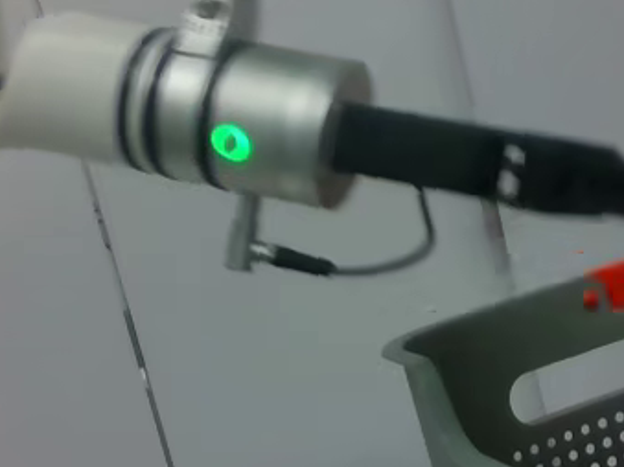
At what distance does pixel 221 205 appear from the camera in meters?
0.850

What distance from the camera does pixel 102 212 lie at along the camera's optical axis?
32.84 inches

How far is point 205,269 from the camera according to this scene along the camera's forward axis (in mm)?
851

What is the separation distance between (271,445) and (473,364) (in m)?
0.364

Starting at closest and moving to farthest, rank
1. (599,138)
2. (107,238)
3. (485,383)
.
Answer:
(485,383) → (599,138) → (107,238)

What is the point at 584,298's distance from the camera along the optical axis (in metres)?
0.561

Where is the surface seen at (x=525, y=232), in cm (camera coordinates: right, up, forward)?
(16.4, 0.1, 85.3)

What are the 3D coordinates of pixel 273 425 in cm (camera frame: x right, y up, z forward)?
(-3.0, -15.1, 86.8)

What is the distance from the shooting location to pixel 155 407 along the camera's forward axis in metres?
0.850

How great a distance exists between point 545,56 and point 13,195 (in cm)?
39.3

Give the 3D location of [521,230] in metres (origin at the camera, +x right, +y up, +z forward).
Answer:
(0.162, 0.002, 0.857)

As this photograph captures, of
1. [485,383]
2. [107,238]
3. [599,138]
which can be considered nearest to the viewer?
[485,383]

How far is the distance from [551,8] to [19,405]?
0.476 m

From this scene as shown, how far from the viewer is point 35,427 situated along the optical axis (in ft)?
2.731

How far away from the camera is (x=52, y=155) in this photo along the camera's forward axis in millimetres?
824

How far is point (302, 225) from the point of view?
0.862m

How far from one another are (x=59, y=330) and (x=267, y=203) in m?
0.183

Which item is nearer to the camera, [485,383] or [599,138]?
[485,383]

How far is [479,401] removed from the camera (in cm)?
53.9

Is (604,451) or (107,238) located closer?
(604,451)

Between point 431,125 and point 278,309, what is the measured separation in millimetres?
435

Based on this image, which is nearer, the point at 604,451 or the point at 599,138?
the point at 604,451

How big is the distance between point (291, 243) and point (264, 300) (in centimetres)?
4.9
